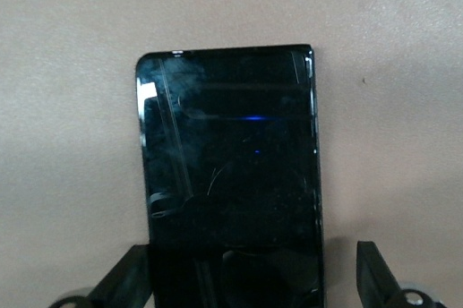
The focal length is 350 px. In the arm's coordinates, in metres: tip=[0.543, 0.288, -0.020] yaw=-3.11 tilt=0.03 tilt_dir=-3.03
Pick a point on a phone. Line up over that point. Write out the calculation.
Phone: pixel (230, 146)
Spot straight below the gripper: (255, 249)
Offset right in the picture ~ -0.007 m
Offset up in the picture ~ 0.053 m
Picture right, in the arm's axes = (cos(yaw), sin(yaw)) = (cos(-3.11), sin(-3.11)) = (-1.000, -0.032)
Picture up, in the arm's axes = (-sin(yaw), cos(yaw)) = (0.032, -1.000)
Move = offset right * picture right + offset up * picture up = -0.007 * (-1.000, -0.032) + 0.053 * (0.032, -1.000) = (0.009, -0.053) m
Target = tip + move = (0.543, 0.288) + (0.009, -0.053) = (0.552, 0.235) m
Distance to move = sqrt(0.009**2 + (-0.053)**2) = 0.054 m
Lined up before moving (within 0.02 m)? 0.054 >= 0.02, so no
